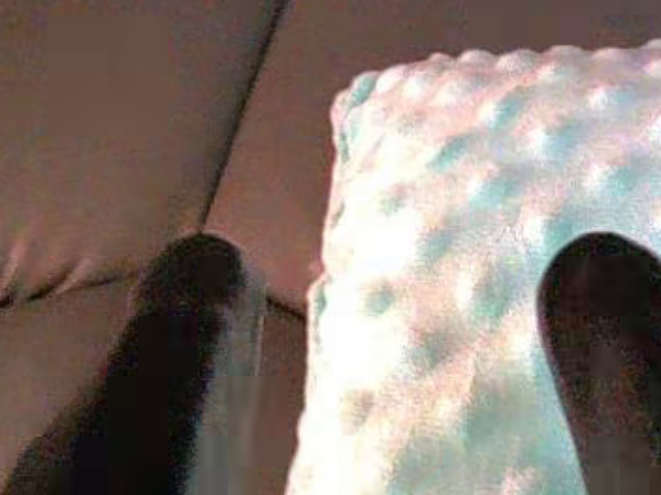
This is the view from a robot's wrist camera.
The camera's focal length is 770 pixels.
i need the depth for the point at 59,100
The depth is 13.6 in.

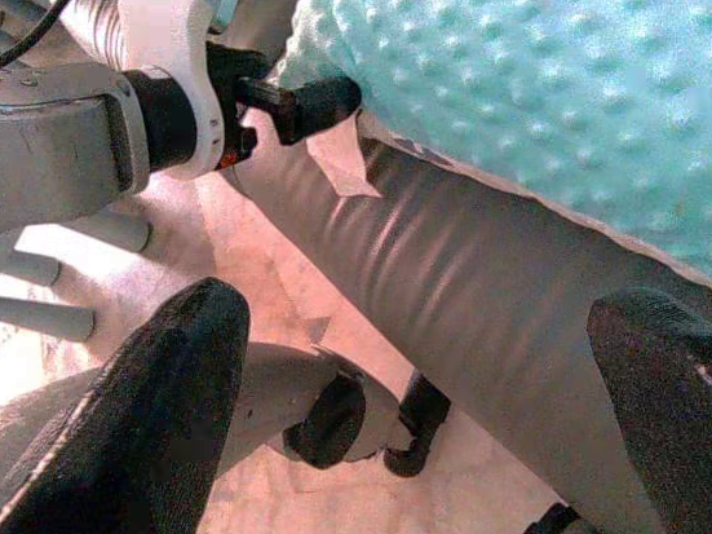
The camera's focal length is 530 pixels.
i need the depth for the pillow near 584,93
The depth is 6.9 in.

